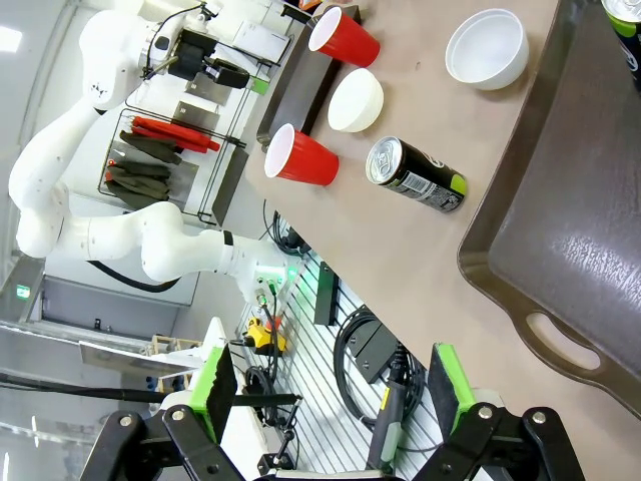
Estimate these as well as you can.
### How far away does the point at (x=171, y=321) sit from the point where this was shot in cm?
399.1 centimeters

### What's the distance between the point at (x=171, y=321) and the point at (x=276, y=152) in cm?
394.6 centimeters

### Please determine whether the point at (x=221, y=106) is closer to the camera than the point at (x=441, y=132).
nope

### Do you think the point at (x=276, y=152) or the point at (x=504, y=183) is closer to the camera?
the point at (x=504, y=183)

### Give me the depth of the point at (x=319, y=338). [cm]
81.9 centimeters

### distance from camera to the point at (x=440, y=135) in cm?
44.5 centimeters

### What is the true 3D distance from the point at (x=504, y=183) to the point at (x=440, y=135) in cm?
13.8 centimeters

